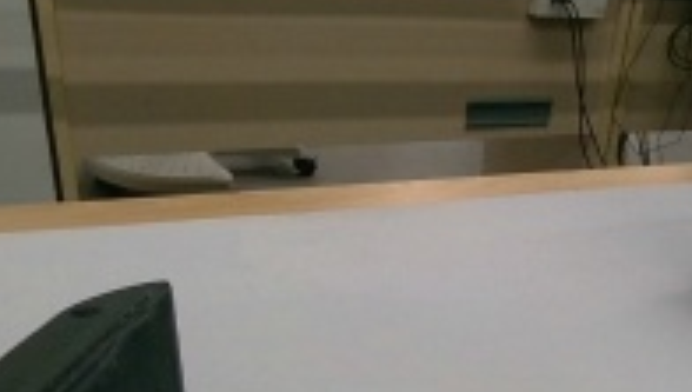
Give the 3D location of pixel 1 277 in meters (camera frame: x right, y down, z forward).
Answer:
(-0.159, 0.039, 0.382)

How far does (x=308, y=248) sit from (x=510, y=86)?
1.307 metres

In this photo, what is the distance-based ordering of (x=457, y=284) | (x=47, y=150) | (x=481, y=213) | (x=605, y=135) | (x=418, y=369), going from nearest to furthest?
(x=418, y=369) < (x=457, y=284) < (x=481, y=213) < (x=47, y=150) < (x=605, y=135)

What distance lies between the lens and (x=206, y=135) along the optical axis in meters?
1.526

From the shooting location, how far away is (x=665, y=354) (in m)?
0.326

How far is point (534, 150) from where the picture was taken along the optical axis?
70.17 inches

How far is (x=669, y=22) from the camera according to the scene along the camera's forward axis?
5.524 ft

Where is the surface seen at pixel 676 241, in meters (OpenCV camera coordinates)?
(0.202, 0.027, 0.446)

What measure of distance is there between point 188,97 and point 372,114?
0.360 meters

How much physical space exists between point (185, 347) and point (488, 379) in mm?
127

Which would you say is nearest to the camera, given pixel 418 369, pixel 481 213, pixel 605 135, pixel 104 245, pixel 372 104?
pixel 418 369

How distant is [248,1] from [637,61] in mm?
867

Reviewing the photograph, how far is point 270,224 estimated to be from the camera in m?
0.454

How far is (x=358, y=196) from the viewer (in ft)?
1.810

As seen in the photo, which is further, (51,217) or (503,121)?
(503,121)

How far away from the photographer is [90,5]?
137.0cm

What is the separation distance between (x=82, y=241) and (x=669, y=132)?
5.469ft

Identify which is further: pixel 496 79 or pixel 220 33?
pixel 496 79

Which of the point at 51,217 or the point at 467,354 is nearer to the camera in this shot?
the point at 467,354

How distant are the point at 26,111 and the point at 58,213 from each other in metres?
0.948

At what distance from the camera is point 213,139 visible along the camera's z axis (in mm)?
1534

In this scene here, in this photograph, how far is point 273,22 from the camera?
57.63 inches

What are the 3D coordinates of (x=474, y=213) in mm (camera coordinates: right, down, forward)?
(82, 11, 481)
